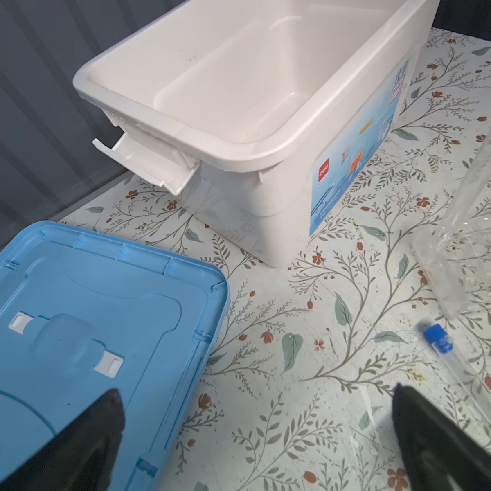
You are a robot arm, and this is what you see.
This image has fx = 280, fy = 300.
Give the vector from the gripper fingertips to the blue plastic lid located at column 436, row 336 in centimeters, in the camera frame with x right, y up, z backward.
(15.1, -2.1, -13.8)
